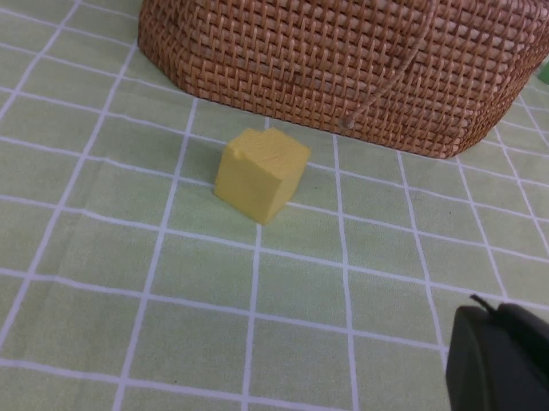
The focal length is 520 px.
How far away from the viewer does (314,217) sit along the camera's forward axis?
29.6cm

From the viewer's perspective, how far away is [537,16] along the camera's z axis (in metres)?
0.287

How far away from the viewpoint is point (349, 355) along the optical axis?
237 millimetres

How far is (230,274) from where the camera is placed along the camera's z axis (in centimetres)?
24.7

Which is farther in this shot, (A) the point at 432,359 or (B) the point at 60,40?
(B) the point at 60,40

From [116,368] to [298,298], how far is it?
9.0 cm

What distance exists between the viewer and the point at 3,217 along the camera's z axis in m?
0.229

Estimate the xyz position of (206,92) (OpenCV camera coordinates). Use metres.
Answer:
(-0.043, -0.072, 0.330)

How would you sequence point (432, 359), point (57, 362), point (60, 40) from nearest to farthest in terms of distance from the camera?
point (57, 362)
point (432, 359)
point (60, 40)

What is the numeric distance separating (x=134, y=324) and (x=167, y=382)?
2.8cm

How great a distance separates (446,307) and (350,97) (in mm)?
139

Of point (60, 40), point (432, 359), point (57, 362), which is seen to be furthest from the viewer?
point (60, 40)

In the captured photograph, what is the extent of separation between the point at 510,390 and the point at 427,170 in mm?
302

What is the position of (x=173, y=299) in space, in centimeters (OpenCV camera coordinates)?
(-4.4, 4.1, 22.7)

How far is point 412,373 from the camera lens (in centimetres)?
24.1

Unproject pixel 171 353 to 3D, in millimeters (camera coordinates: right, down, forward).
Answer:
(-41, 60, 209)

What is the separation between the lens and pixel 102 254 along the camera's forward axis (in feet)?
0.761

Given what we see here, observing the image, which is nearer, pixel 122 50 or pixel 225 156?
pixel 225 156

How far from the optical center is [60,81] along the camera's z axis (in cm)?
30.7

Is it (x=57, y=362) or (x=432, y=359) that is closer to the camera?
(x=57, y=362)

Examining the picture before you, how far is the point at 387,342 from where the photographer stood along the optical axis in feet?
0.818

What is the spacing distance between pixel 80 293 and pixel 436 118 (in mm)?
239

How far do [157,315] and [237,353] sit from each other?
37mm
